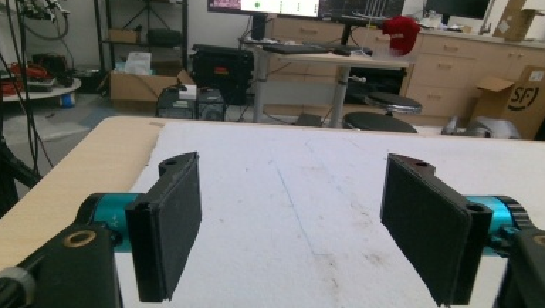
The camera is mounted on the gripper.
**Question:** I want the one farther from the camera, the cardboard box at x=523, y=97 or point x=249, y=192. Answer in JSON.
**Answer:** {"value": "cardboard box at x=523, y=97"}

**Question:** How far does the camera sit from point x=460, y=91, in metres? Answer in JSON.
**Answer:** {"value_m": 2.85}

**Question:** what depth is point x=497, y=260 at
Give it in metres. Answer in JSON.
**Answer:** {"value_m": 0.23}

